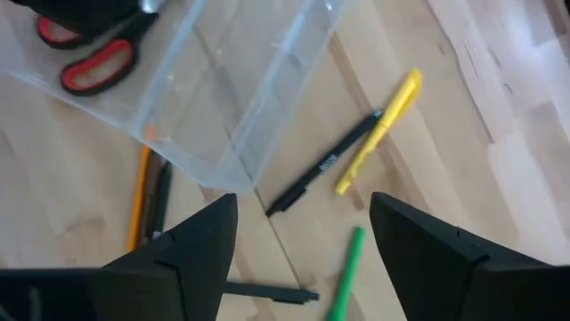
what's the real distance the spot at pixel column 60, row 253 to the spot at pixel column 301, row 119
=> 24.8 cm
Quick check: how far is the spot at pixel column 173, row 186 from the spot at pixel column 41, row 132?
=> 12.4 cm
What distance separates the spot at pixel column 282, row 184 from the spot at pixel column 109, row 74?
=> 18.5 cm
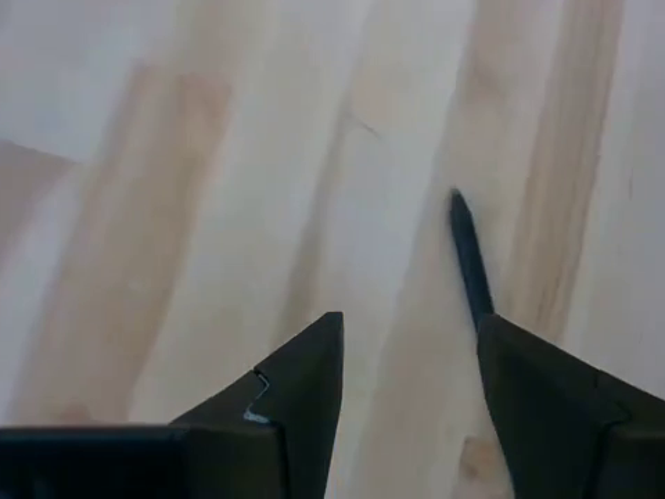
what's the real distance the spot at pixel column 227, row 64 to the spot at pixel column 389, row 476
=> 18.7 cm
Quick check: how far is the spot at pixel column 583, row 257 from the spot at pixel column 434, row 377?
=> 9.0 cm
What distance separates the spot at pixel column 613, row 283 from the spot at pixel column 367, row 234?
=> 11.9 cm
